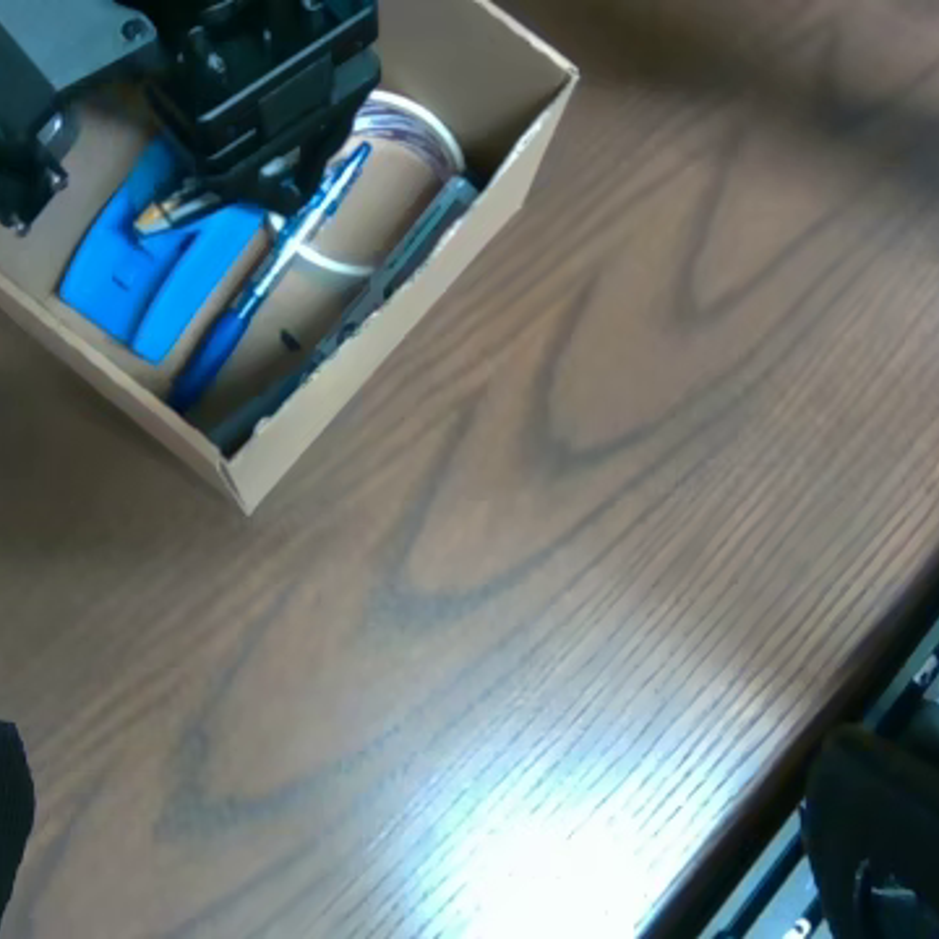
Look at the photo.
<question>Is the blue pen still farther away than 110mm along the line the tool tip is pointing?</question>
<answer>Yes</answer>
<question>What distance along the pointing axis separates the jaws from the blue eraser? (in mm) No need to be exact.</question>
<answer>Approx. 280mm</answer>
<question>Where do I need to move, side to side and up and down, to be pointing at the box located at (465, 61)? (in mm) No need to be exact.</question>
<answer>22mm right / 71mm up</answer>
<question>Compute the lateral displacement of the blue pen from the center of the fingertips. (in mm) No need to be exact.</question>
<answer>79mm left</answer>
